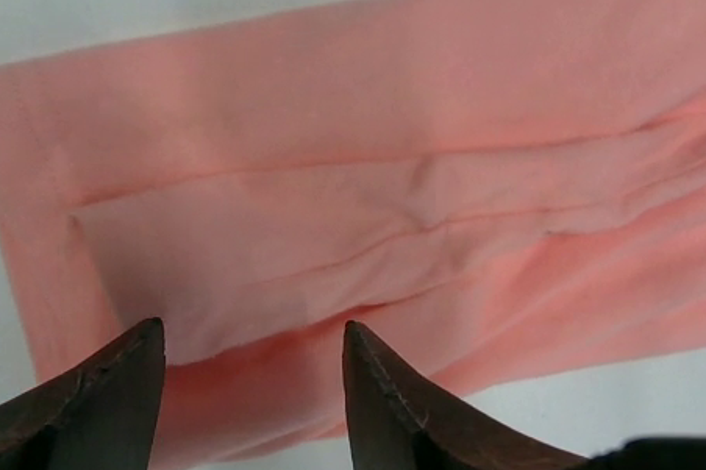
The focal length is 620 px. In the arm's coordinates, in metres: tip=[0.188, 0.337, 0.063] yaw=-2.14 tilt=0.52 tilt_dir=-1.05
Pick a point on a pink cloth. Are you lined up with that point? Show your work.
Pink cloth: at (495, 164)
Going straight down, the gripper lands at: (220, 263)
Gap right in the image ≈ 0.088 m
Gap up in the image ≈ 0.026 m
Image right, in the arm's axes = (cos(yaw), sin(yaw)) = (cos(-2.14), sin(-2.14)) = (-0.539, -0.842)
Image up, in the arm's axes = (-sin(yaw), cos(yaw)) = (0.842, -0.539)
Move = gap right · image right + gap up · image up = 0.088 · (-0.539, -0.842) + 0.026 · (0.842, -0.539) = (-0.026, -0.088) m
Goal = tip + move = (0.188, 0.337) + (-0.026, -0.088) = (0.162, 0.249) m
Distance to move = √((-0.026)² + (-0.088)²) = 0.092 m
Lined up (within 0.02 m)? 0.092 ≥ 0.02, so no
